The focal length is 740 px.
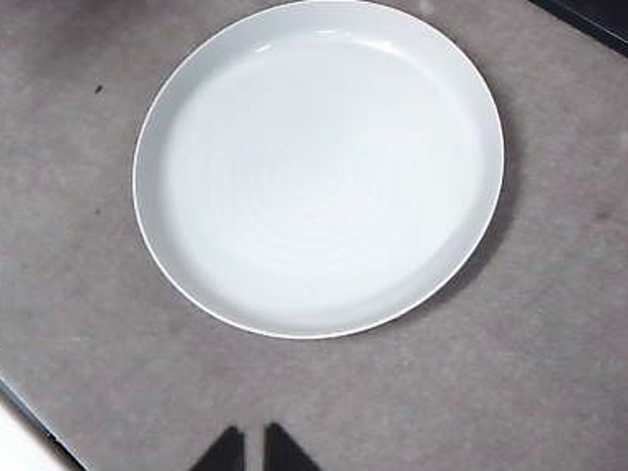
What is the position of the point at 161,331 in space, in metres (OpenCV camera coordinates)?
(-0.078, 0.049, 0.368)

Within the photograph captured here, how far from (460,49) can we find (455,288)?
0.393 ft

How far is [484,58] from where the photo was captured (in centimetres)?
40.0

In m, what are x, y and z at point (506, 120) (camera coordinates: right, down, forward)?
(0.096, -0.058, 0.386)

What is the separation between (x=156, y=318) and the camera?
0.371 metres

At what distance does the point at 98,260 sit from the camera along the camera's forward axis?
38.6 cm

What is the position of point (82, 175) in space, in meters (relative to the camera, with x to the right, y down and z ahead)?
(-0.129, -0.034, 0.405)

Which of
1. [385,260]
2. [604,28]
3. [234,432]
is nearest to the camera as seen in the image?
[234,432]

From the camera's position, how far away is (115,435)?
0.352 m

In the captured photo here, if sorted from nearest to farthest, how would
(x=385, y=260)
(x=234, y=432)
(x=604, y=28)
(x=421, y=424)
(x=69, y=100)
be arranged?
(x=234, y=432)
(x=421, y=424)
(x=385, y=260)
(x=604, y=28)
(x=69, y=100)

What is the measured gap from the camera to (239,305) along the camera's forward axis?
360 mm

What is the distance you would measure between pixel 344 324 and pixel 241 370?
0.185 feet

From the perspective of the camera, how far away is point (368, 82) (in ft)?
1.304

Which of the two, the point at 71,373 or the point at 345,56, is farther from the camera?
the point at 345,56

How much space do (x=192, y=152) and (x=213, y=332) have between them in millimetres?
100

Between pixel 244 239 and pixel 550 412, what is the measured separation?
16.5 centimetres

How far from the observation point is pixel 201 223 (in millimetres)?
382

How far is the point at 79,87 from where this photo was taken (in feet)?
1.398

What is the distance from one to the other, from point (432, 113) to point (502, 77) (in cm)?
4.2

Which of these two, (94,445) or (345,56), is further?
(345,56)

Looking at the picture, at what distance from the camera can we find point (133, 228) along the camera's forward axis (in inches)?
15.36

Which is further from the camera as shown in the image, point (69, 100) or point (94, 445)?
point (69, 100)

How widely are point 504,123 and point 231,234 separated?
149 mm
